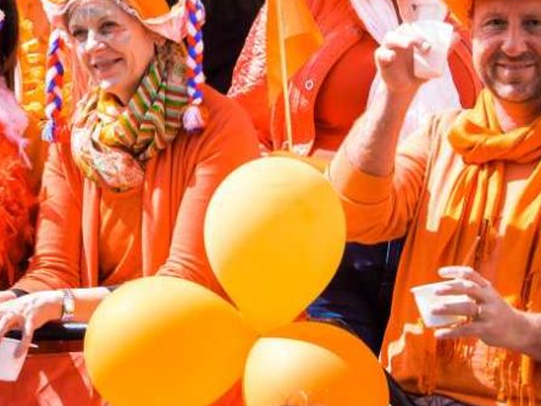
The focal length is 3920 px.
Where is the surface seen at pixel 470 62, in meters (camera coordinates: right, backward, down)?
(0.43, -8.49, -0.30)

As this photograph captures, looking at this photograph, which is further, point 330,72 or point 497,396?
point 330,72

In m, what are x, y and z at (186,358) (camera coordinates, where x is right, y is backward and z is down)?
(-0.14, -6.65, 0.26)

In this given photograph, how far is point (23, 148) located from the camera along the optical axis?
25.9 ft

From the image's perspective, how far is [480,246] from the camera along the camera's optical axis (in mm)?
7344

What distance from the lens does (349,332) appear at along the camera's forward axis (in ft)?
24.2

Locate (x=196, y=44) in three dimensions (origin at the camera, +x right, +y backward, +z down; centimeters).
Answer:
(-15, -764, -31)

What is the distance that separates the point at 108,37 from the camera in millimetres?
7583

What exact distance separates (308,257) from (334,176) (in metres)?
0.82

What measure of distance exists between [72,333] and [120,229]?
39cm

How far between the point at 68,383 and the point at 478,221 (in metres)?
0.83

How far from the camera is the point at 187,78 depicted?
299 inches

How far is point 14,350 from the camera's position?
23.5ft

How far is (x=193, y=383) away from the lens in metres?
6.70

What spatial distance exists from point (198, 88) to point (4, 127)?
44cm

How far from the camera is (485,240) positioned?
7336 mm

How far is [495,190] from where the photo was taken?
24.2 feet

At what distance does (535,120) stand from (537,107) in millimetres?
51

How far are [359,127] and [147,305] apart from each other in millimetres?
835
